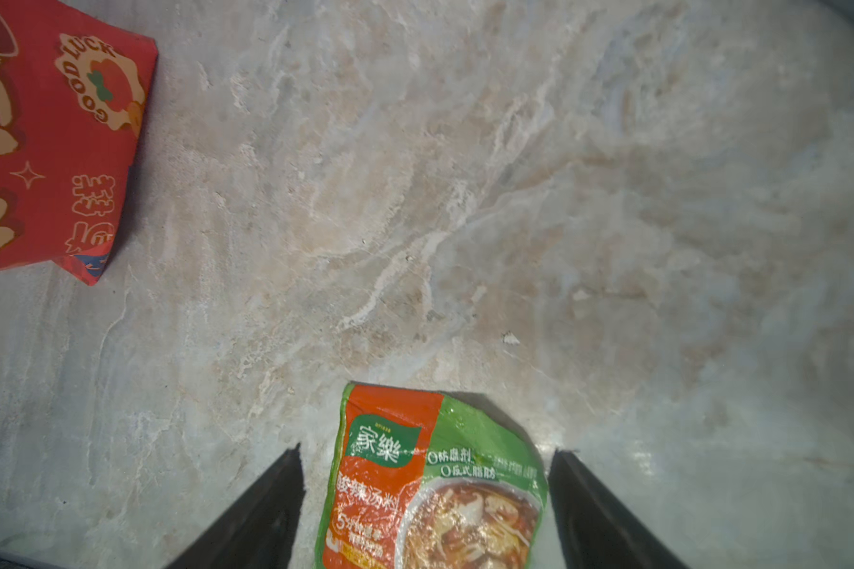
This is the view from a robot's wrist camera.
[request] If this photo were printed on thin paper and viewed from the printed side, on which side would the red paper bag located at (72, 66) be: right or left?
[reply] left
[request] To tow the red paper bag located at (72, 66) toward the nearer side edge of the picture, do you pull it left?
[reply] yes
